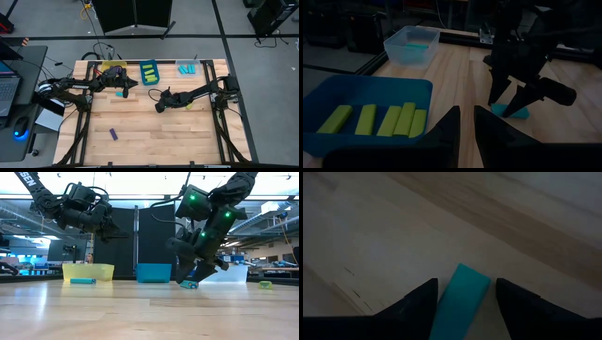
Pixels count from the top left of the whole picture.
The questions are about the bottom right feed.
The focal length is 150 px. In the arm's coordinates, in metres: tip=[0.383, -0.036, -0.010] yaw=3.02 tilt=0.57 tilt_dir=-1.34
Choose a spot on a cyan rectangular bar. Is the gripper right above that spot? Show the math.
Cyan rectangular bar: pixel (459, 295)
Where the gripper would land: (468, 282)
Gap right in the image ≈ -0.006 m
Gap up in the image ≈ -0.009 m
Image right, in the arm's axes = (cos(yaw), sin(yaw)) = (cos(3.02), sin(3.02)) = (-0.993, 0.121)
Image up, in the arm's axes = (-sin(yaw), cos(yaw)) = (-0.121, -0.993)
Move = gap right * image right + gap up * image up = -0.006 * (-0.993, 0.121) + (-0.009) * (-0.121, -0.993) = (0.007, 0.008) m
Goal = tip + move = (0.383, -0.036) + (0.007, 0.008) = (0.390, -0.028) m
Length of the move = sqrt(0.007^2 + 0.008^2) = 0.011 m
Lined up (within 0.02 m)? 0.011 < 0.02, so yes
